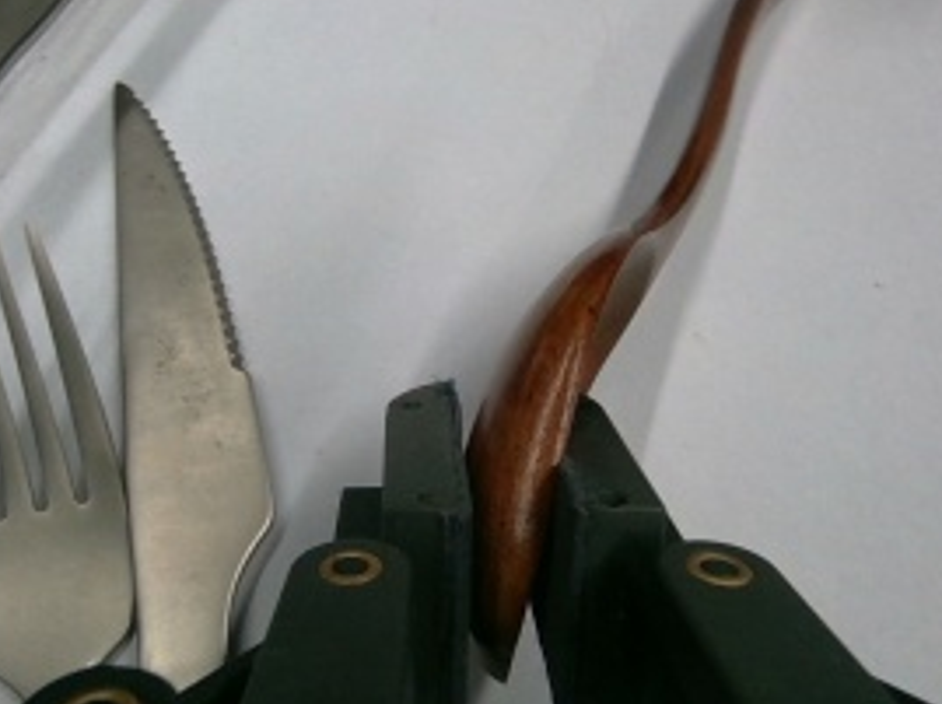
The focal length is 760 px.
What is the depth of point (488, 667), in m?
0.092
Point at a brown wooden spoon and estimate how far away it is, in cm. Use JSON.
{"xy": [520, 432], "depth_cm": 8.9}
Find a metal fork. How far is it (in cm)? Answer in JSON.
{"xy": [47, 544], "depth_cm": 11.2}
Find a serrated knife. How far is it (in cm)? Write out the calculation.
Pixel: (194, 450)
Edges: (123, 390), (245, 381)
Size in pixels = √((245 − 123)² + (390 − 381)²) = 122 px
Actual size ≈ 2.0 cm
Depth = focal length × actual size / size in pixels = 760 × 2.0 / 122 = 12.5 cm
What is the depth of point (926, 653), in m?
0.115
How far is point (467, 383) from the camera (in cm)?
13.0
